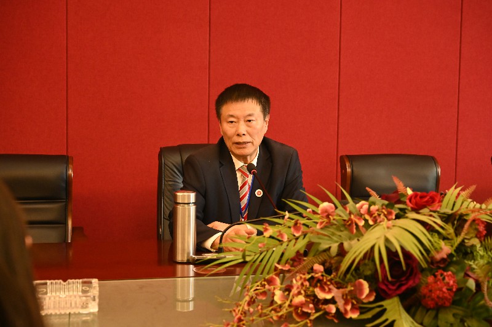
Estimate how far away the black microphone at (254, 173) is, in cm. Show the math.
Edges: (253, 163), (219, 252)
True span across the view ≈ 30.6 cm
Apparent span = √((253 − 219)² + (252 − 163)²) = 95 px
Focal length ≈ 680 px
Distance from the camera = focal length × true span ÷ apparent span = 680 × 30.6 ÷ 95 = 219.0 cm
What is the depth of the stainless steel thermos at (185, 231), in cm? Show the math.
Edges: (184, 190), (184, 263)
True span across the view ≈ 22.9 cm
Apparent span = 263 − 190 = 73 px
Distance from the camera = focal length × true span ÷ apparent span = 680 × 22.9 ÷ 73 = 213.3 cm
